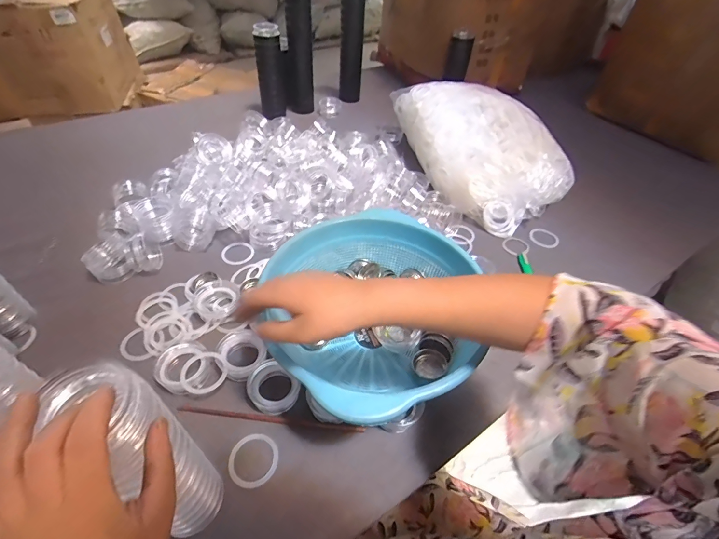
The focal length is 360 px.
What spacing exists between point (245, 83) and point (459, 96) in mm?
1357

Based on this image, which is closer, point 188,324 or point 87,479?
point 87,479

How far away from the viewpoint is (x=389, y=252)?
569mm

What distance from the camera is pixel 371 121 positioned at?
1122mm

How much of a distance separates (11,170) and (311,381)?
4.182 feet

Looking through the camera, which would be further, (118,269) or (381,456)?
(118,269)

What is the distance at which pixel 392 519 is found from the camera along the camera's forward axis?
52.3 centimetres

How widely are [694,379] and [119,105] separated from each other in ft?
7.272

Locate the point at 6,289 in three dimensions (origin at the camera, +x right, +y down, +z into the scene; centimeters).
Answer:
(-51.6, 3.0, 53.3)

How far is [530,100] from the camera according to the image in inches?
55.24

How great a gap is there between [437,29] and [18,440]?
1.253 m

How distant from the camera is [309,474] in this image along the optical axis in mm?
437

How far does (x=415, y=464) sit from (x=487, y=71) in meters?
1.196

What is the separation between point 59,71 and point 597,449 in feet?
7.300

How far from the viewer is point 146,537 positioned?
0.215 metres

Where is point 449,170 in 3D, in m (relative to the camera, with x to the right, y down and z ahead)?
(0.193, -0.213, 0.785)

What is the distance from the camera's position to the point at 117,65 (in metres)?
1.777

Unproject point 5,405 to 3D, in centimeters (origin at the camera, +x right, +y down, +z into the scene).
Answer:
(-40.4, 15.5, 41.5)

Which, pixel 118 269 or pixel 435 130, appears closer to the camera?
pixel 118 269

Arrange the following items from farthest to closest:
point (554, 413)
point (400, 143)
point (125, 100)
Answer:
point (125, 100)
point (400, 143)
point (554, 413)

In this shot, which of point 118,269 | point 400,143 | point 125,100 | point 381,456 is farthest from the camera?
point 125,100

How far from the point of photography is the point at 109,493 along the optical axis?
0.200m

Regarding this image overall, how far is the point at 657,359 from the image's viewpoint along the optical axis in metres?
0.246
